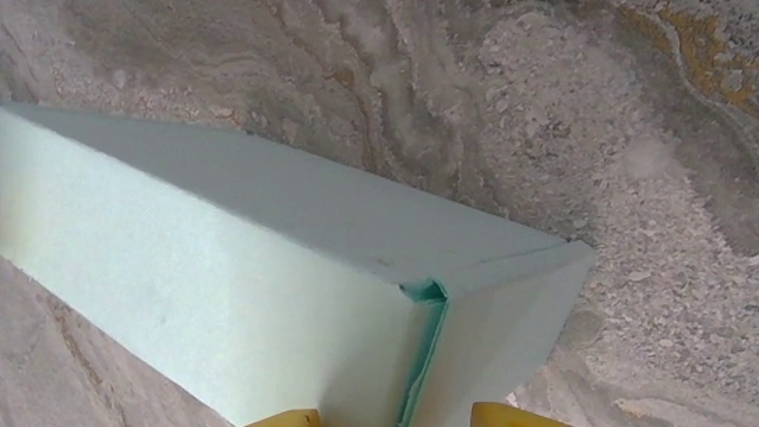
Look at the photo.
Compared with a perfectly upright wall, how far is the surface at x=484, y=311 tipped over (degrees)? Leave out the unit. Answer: 1
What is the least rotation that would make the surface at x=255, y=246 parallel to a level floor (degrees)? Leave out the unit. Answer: 1
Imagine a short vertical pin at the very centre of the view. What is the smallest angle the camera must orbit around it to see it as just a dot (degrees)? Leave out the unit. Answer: 33
